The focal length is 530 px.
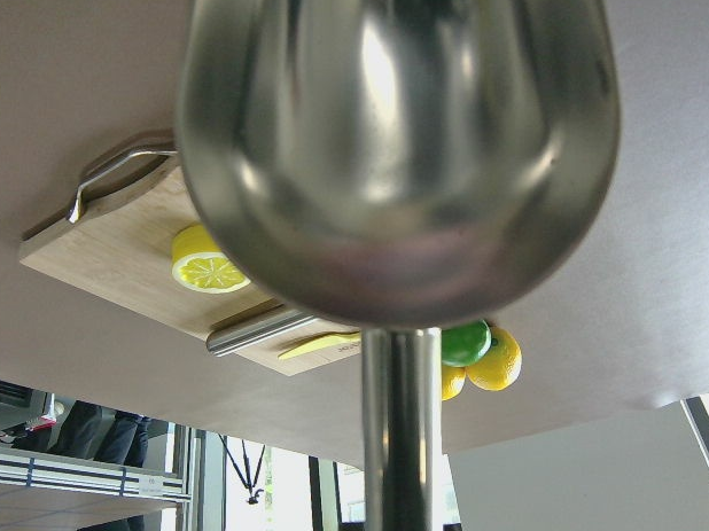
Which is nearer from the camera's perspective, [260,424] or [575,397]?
[260,424]

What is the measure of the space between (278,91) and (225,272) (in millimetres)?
308

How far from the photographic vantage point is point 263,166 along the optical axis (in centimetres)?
9.4

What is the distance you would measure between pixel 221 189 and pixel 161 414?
723 millimetres

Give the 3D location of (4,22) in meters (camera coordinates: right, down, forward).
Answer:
(-0.167, -0.116, 0.250)

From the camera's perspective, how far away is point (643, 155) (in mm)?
385

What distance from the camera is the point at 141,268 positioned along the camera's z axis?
0.41 m

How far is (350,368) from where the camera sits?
678 millimetres

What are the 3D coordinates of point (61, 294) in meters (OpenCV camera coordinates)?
(-0.253, 0.025, 0.455)

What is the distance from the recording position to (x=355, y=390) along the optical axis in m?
0.75

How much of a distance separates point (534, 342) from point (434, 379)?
2.026 ft

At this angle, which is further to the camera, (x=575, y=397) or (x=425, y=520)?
(x=575, y=397)

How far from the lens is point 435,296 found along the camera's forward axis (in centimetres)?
9.3

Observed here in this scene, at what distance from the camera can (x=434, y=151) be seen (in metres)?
0.09

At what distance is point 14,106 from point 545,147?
30.3cm

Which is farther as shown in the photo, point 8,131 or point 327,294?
point 8,131

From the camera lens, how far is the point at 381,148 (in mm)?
89

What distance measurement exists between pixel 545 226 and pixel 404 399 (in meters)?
0.04

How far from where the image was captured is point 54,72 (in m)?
0.28

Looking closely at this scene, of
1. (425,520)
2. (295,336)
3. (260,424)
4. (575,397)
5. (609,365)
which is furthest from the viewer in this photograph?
(575,397)

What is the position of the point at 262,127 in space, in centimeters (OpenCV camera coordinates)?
(-1.6, -2.4, 9.3)

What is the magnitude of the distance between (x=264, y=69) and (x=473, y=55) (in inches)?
1.39

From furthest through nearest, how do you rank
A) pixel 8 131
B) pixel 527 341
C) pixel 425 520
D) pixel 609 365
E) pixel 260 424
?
pixel 260 424, pixel 609 365, pixel 527 341, pixel 8 131, pixel 425 520
